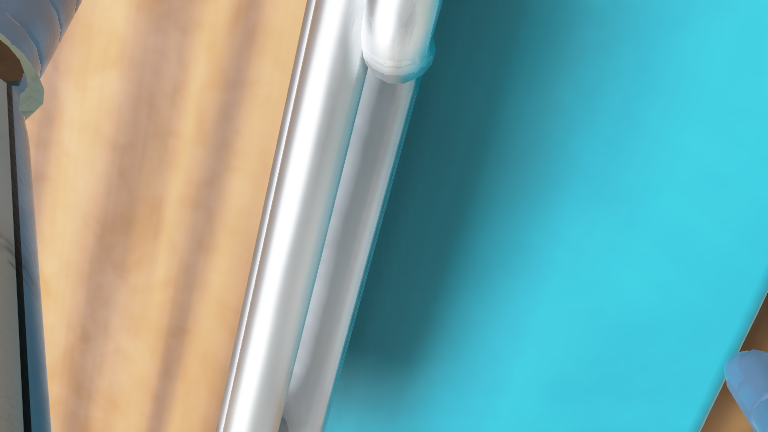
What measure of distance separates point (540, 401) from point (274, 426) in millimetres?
107

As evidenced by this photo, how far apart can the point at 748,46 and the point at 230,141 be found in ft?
0.729

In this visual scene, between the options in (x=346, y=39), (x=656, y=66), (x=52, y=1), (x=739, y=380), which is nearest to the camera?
(x=52, y=1)

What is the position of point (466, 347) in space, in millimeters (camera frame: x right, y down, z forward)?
(31, 49, 247)

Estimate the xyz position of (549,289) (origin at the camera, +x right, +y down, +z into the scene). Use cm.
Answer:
(5.9, 2.6, 23.6)

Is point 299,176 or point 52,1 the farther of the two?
point 299,176

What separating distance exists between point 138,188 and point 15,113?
0.285 m

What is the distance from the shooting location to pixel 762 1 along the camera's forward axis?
20.0 cm

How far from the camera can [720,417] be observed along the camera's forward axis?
316 mm

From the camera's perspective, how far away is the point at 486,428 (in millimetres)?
255

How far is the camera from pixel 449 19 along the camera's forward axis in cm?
21.7

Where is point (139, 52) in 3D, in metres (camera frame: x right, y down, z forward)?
(-0.118, -0.079, 0.318)

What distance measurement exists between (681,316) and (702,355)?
0.017m

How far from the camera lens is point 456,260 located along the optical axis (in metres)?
0.239

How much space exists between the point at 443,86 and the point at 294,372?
10.6 cm

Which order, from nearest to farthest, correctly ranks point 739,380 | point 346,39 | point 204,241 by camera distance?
point 346,39, point 739,380, point 204,241

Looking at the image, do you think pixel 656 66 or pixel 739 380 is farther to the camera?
pixel 656 66

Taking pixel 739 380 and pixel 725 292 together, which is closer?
pixel 739 380

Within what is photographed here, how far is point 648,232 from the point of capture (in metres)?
0.224

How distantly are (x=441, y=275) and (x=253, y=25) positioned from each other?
0.494ft

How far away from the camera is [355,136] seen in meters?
0.187

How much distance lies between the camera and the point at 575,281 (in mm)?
233

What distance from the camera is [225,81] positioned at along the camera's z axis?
314 mm
